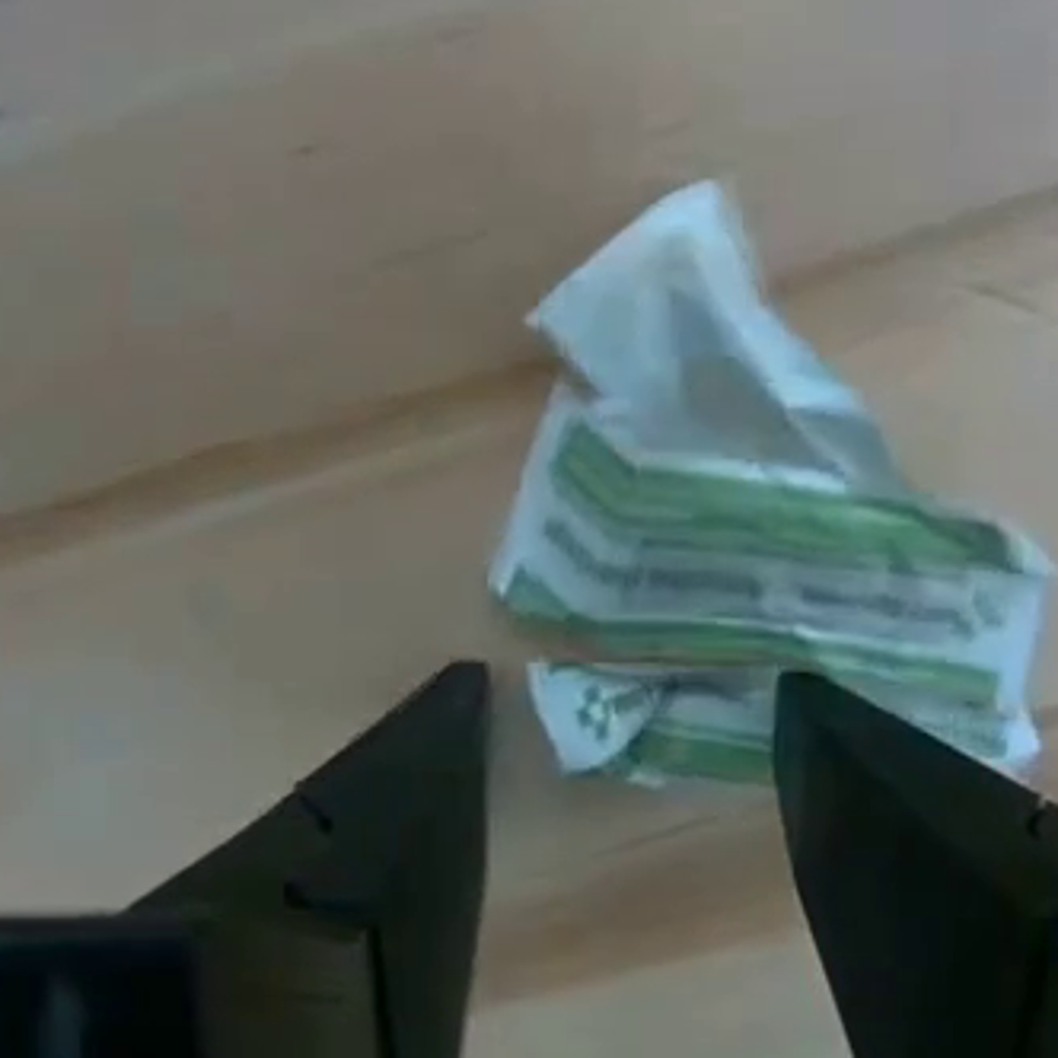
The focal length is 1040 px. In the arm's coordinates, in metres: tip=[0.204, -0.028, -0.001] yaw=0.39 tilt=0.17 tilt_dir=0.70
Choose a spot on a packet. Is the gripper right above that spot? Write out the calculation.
Packet: pixel (763, 591)
Going straight down, the gripper lands at: (642, 712)
Gap right in the image: about 0.011 m
Gap up in the image: about 0.015 m
Image right, in the arm's axes = (cos(yaw), sin(yaw)) = (cos(0.39), sin(0.39)) = (0.925, 0.380)
Image up, in the arm's axes = (-sin(yaw), cos(yaw)) = (-0.380, 0.925)
Move = gap right * image right + gap up * image up = 0.011 * (0.925, 0.380) + 0.015 * (-0.380, 0.925) = (0.004, 0.018) m
Target = tip + move = (0.204, -0.028) + (0.004, 0.018) = (0.208, -0.010) m
Length of the move = sqrt(0.004^2 + 0.018^2) = 0.018 m
Lined up (within 0.02 m)? 0.018 < 0.02, so yes
